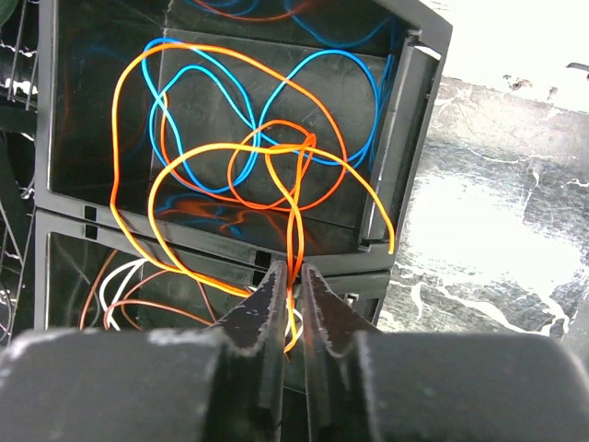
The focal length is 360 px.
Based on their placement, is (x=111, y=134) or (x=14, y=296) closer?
(x=111, y=134)

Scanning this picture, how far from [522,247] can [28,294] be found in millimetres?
296

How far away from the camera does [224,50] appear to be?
0.219m

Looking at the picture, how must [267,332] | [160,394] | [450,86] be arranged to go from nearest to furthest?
[160,394] → [267,332] → [450,86]

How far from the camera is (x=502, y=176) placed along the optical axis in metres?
0.196

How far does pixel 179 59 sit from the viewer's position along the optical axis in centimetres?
23.0

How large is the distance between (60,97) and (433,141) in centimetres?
19.6

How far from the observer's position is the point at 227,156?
0.232 meters

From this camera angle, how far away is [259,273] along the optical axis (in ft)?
0.512

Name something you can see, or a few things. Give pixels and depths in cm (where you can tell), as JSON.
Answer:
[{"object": "black divided bin", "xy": [419, 64], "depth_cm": 16.2}, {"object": "orange cable", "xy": [296, 222]}, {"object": "blue cable", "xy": [329, 52]}]

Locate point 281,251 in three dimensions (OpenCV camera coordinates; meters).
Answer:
(-0.007, 0.011, 0.154)

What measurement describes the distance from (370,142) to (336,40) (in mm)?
57

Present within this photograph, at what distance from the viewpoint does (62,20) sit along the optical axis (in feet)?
0.557

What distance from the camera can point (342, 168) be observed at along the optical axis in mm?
212

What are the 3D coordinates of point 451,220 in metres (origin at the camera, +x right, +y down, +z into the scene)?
(0.088, -0.003, 0.206)

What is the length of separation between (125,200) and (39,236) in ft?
0.149

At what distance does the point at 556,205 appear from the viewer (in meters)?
0.192

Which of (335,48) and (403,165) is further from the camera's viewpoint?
(335,48)
